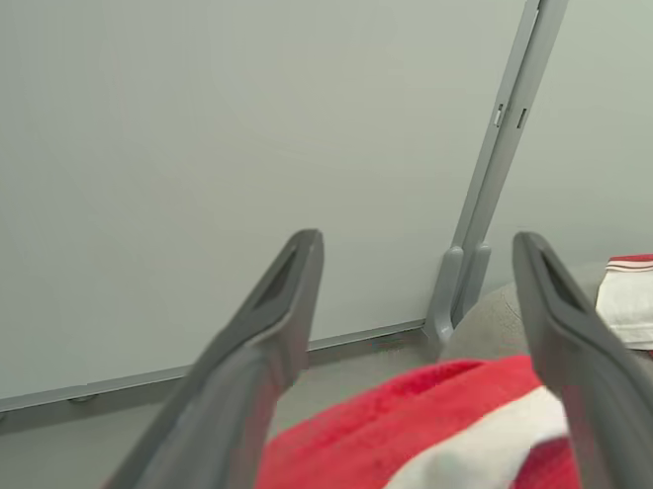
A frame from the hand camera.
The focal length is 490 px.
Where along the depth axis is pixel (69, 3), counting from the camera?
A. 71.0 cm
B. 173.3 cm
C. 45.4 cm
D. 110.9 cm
C
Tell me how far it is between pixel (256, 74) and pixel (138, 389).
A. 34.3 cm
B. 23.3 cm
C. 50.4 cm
C
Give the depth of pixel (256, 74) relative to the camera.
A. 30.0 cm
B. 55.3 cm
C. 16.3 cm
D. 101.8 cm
B
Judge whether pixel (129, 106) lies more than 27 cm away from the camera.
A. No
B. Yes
B
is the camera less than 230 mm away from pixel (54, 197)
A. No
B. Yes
A
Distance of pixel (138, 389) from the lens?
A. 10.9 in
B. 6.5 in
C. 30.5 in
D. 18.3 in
C
